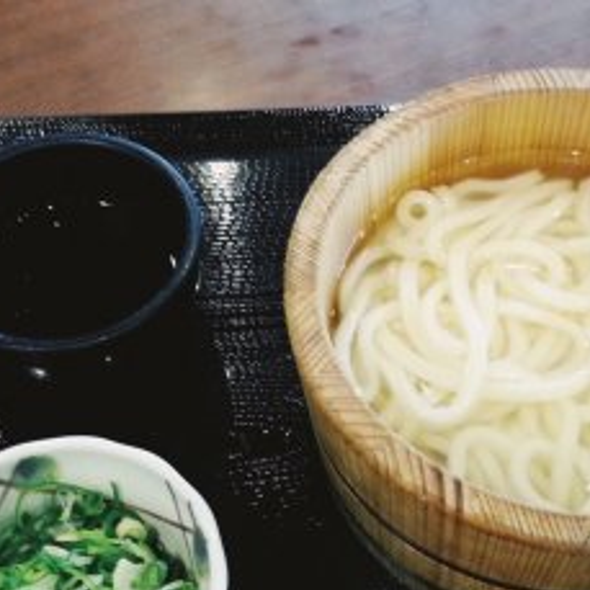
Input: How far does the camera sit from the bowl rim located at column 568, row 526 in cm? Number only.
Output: 43.2
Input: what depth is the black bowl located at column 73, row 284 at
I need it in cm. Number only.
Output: 53.9
